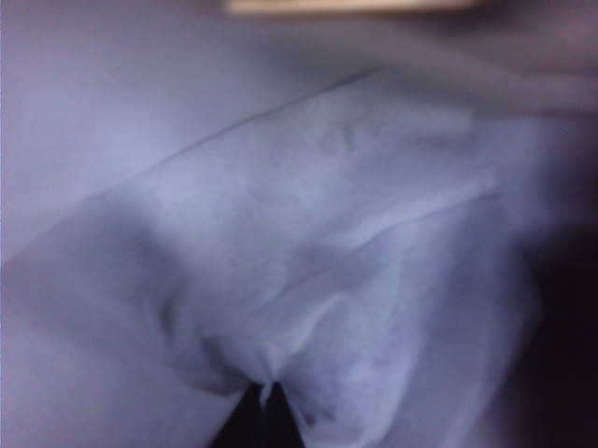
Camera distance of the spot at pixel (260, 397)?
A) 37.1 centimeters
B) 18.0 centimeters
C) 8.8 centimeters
C

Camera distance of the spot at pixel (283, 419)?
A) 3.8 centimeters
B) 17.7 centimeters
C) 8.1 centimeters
C

